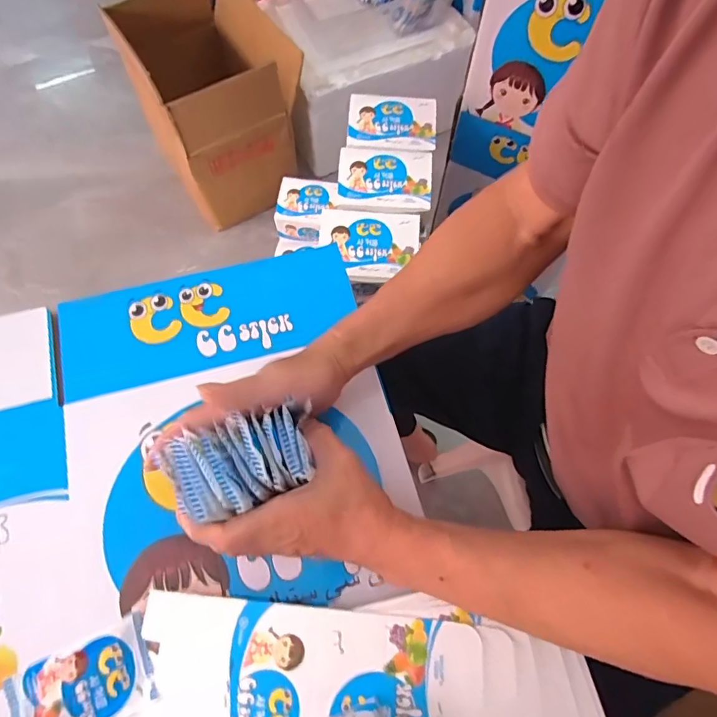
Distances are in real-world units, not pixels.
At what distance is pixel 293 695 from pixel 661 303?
0.358 m

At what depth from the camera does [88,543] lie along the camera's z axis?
1.336ft

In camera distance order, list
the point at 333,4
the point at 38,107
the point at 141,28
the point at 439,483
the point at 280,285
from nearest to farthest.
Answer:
the point at 280,285
the point at 439,483
the point at 141,28
the point at 333,4
the point at 38,107

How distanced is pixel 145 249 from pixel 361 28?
0.737 meters

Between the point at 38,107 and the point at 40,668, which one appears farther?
the point at 38,107

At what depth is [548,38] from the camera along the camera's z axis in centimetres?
64.5

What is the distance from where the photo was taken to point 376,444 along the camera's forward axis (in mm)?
480

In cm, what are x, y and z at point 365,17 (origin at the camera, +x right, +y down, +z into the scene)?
(1.5, -79.7, 111.4)

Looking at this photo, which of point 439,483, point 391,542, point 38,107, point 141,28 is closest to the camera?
point 391,542

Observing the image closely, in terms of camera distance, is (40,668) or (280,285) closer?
(40,668)

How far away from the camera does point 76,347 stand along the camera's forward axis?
47.1 cm

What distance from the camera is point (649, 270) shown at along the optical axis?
0.266 meters

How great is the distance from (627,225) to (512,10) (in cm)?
54.9

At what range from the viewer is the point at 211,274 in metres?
0.502

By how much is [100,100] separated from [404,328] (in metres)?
1.365

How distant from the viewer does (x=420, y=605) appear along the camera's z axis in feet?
1.206

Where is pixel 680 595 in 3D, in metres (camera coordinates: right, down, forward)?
(0.191, 0.141, 0.283)

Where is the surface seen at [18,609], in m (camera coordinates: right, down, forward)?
(-0.274, 0.202, 0.384)

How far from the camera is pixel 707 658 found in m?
0.263

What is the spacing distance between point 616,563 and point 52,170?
1.598 metres

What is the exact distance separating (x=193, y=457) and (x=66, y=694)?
0.677 feet

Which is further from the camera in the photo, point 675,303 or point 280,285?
point 280,285

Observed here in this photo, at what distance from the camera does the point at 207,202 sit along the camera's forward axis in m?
1.138
